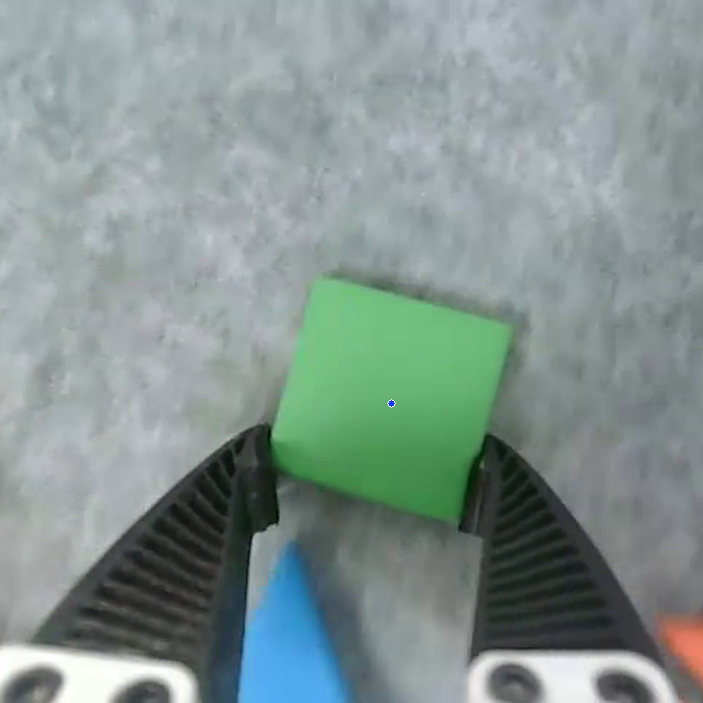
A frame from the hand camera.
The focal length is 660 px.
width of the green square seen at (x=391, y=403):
4 centimeters.
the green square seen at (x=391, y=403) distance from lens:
11 centimeters.
